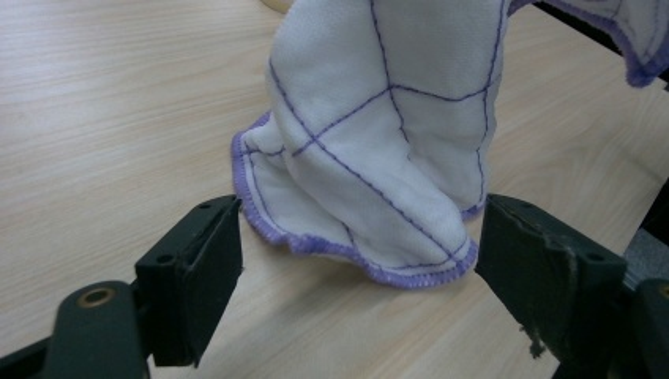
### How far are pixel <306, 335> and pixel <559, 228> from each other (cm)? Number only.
10.1

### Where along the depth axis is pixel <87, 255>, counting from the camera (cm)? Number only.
13.5

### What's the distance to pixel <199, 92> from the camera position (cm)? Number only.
21.3

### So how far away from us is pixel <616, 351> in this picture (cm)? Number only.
6.1

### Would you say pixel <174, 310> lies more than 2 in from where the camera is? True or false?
True.

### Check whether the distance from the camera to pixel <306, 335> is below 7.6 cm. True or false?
False.

